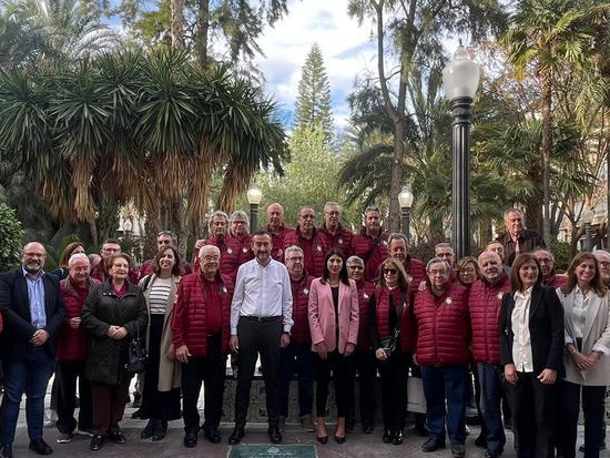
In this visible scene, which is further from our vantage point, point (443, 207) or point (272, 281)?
point (443, 207)

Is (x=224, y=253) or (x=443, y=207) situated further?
(x=443, y=207)

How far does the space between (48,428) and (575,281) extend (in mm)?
5468

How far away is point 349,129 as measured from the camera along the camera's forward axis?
91.0 ft

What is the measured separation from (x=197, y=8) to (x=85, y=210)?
11.0 meters

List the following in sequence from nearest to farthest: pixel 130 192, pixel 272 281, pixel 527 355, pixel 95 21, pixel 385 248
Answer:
pixel 527 355, pixel 272 281, pixel 385 248, pixel 130 192, pixel 95 21

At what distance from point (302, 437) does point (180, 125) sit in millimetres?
7799

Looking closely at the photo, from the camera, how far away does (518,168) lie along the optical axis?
68.1ft

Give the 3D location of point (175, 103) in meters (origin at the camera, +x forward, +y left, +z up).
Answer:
(12.66, 2.49, 2.42)

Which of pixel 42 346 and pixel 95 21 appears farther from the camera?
pixel 95 21

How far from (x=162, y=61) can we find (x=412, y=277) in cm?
850

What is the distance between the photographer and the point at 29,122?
12615 millimetres

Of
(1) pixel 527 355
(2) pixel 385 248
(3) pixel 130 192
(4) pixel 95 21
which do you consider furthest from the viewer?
(4) pixel 95 21

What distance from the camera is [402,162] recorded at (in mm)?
24010

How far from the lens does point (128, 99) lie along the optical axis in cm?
1280

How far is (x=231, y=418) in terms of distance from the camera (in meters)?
7.25

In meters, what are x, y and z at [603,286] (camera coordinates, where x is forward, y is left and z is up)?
(5.42, -2.49, -0.48)

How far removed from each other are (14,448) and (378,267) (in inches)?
160

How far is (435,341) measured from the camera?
5.87 metres

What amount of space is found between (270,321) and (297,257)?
71 cm

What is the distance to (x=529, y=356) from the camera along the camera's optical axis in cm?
517

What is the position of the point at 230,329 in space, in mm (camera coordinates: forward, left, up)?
(6342, 723, -978)

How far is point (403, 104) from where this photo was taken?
24.1 metres
